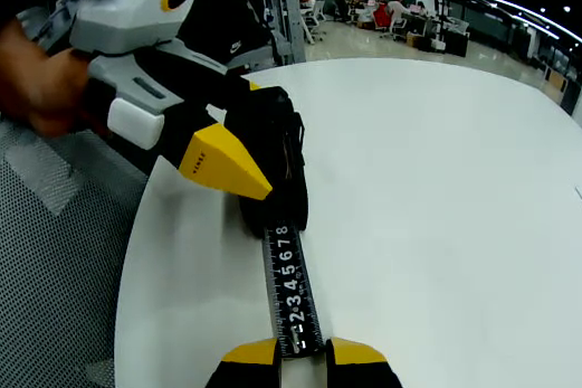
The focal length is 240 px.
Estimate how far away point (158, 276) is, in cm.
16.0
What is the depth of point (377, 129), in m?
0.239
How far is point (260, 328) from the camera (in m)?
0.134
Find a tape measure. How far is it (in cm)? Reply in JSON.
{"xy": [299, 338], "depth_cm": 11.6}
